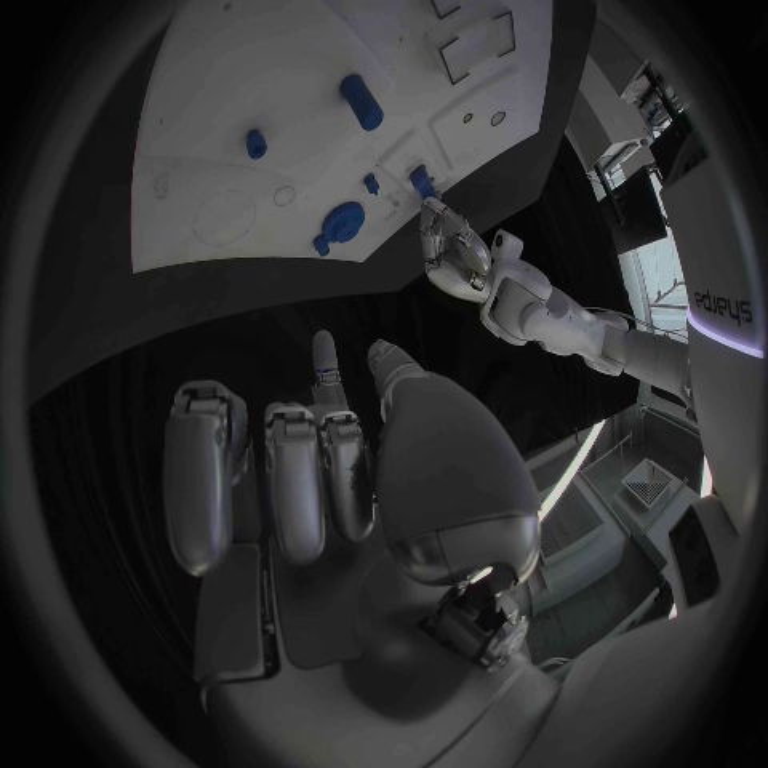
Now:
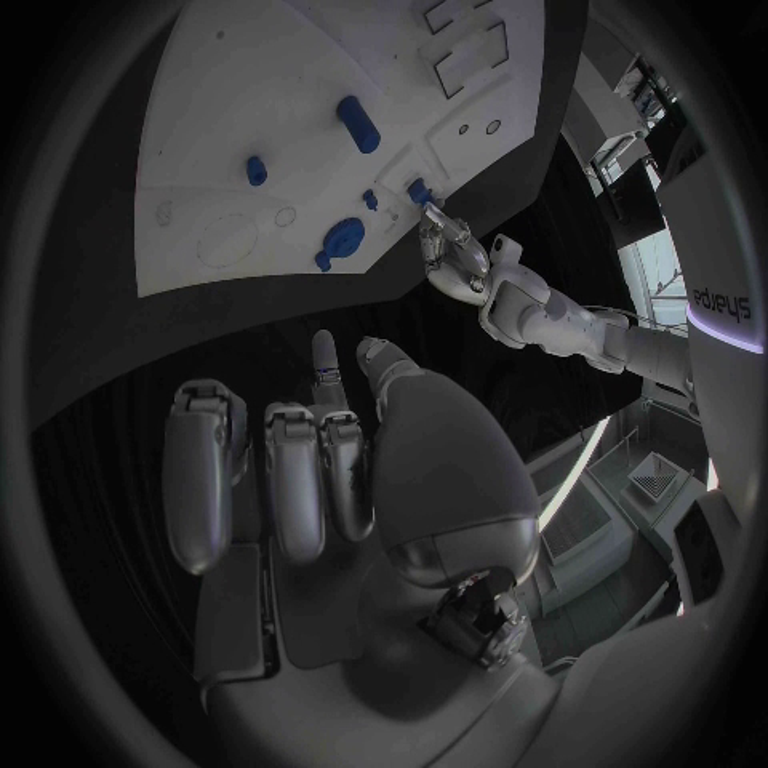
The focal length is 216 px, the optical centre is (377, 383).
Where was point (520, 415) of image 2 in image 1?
[516, 413]
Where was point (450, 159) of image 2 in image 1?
[453, 148]
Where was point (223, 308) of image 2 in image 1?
[218, 288]
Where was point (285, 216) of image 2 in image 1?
[284, 196]
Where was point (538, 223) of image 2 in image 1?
[539, 223]
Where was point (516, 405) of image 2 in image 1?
[511, 404]
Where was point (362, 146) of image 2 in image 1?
[364, 122]
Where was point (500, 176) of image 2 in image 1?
[503, 171]
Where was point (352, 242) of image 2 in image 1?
[352, 227]
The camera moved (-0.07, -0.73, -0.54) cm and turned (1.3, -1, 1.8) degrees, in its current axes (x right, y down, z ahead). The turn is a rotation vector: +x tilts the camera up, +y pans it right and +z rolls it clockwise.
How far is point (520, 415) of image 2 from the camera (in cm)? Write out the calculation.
Same point in image 1: (516, 413)
Lens distortion: too large to triangulate
Estimated depth ≈ 112.9 cm
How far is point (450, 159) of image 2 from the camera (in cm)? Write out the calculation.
Same point in image 1: (453, 148)
Lens distortion: too large to triangulate
Estimated depth ≈ 21.4 cm
